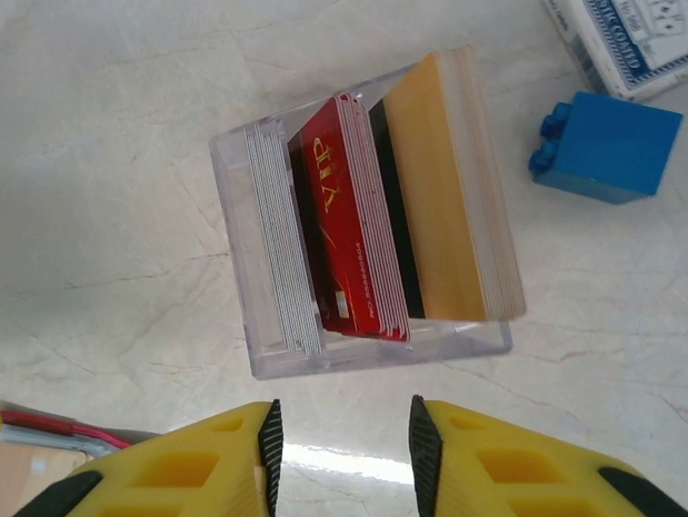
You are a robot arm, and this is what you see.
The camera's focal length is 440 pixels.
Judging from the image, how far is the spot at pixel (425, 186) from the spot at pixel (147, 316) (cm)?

17.1 centimeters

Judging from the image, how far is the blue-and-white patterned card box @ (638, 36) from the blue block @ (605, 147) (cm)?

5.1 centimeters

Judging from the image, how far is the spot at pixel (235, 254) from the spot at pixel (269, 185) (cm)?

7.4 centimeters

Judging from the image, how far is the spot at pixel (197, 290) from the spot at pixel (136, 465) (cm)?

17.5 centimeters

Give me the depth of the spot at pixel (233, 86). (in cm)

22.7 centimeters

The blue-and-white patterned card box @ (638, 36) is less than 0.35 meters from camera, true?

yes

